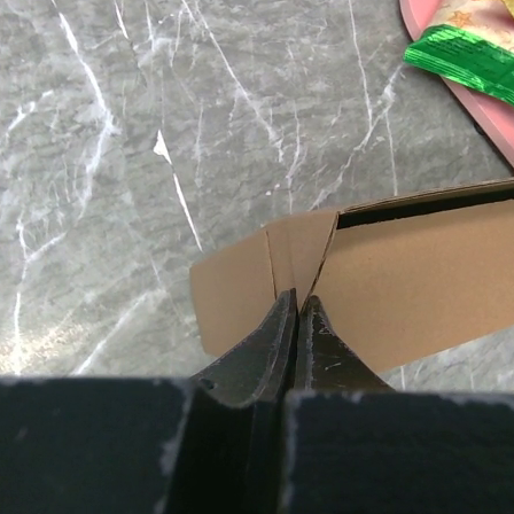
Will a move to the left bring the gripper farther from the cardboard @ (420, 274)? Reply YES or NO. YES
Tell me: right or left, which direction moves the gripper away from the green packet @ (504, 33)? Left
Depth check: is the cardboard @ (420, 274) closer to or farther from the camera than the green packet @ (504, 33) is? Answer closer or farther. Closer
